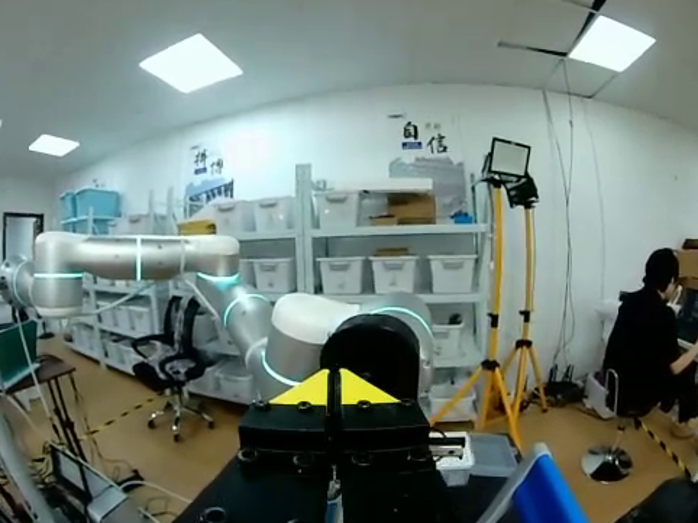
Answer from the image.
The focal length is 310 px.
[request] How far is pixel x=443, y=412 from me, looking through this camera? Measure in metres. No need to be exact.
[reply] 1.7
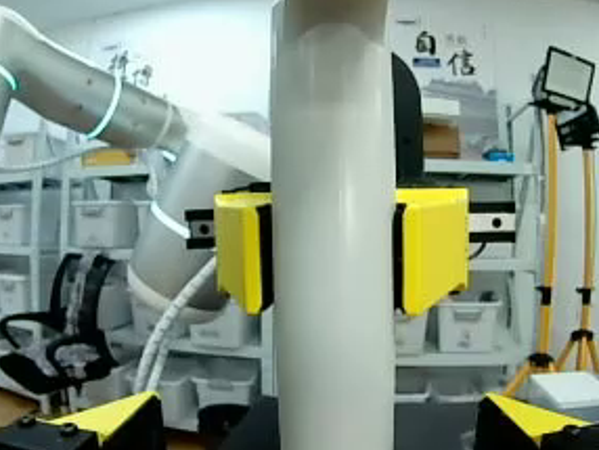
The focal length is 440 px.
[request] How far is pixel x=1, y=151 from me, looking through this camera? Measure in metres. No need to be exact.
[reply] 2.2
